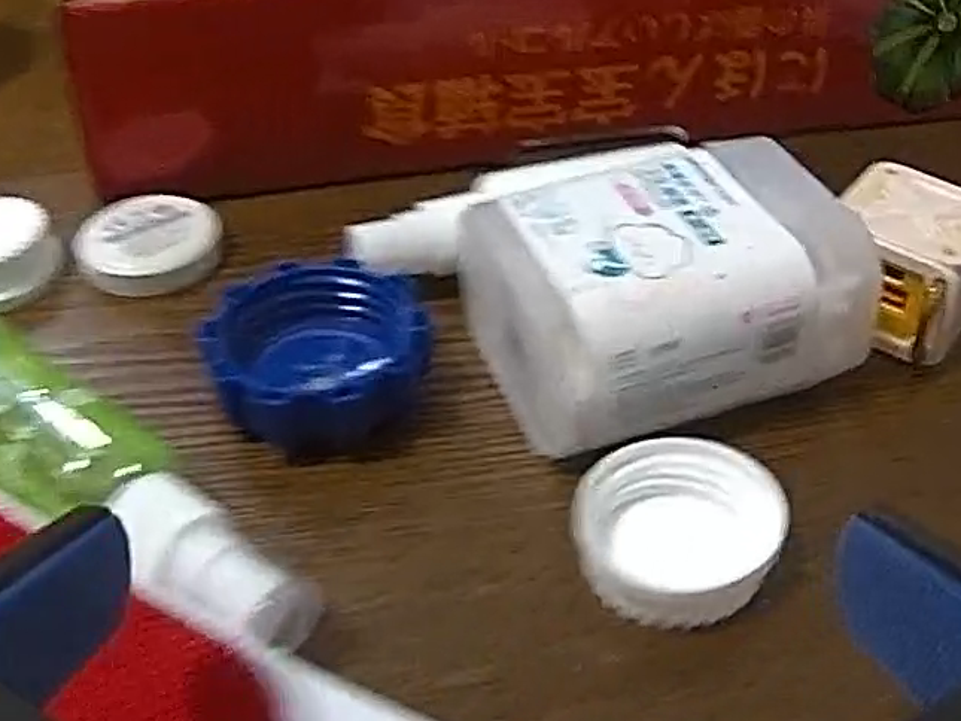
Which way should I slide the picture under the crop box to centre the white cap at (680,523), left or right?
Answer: left
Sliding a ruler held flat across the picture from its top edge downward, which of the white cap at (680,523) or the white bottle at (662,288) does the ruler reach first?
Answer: the white bottle
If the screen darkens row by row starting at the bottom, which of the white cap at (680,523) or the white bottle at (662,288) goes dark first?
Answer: the white cap
